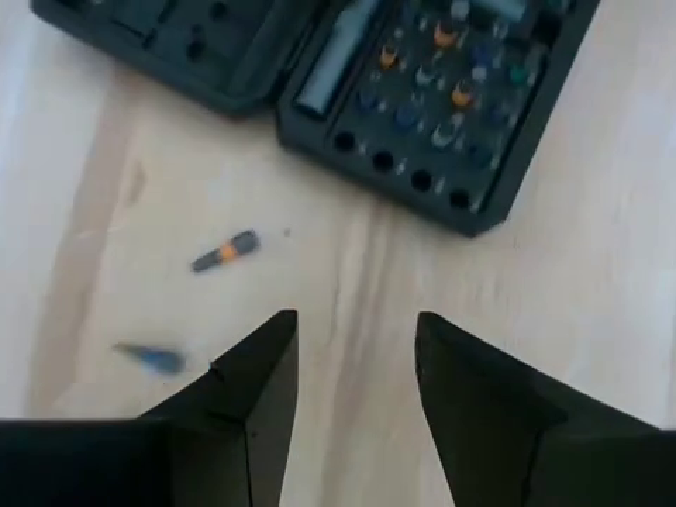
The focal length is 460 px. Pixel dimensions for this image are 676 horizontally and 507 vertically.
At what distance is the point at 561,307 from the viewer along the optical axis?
17.7 centimetres

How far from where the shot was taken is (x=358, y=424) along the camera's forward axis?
0.16m

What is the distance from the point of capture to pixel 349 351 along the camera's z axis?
0.16 meters

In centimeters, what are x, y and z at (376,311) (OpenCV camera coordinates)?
(1.4, 2.1, 16.6)

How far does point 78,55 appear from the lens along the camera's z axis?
162 millimetres

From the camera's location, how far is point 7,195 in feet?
0.50

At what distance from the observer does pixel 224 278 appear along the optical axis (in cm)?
15.9

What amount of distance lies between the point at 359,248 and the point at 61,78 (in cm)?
12.7

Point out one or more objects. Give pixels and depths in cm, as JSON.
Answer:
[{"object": "case", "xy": [413, 97], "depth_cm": 16.5}]

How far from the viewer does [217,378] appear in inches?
2.72

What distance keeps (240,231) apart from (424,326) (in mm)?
87

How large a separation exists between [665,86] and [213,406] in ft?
0.73

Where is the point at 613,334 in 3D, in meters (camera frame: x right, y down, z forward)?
(0.103, 0.031, 0.179)

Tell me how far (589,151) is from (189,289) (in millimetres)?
163

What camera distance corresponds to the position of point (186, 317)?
0.511 ft
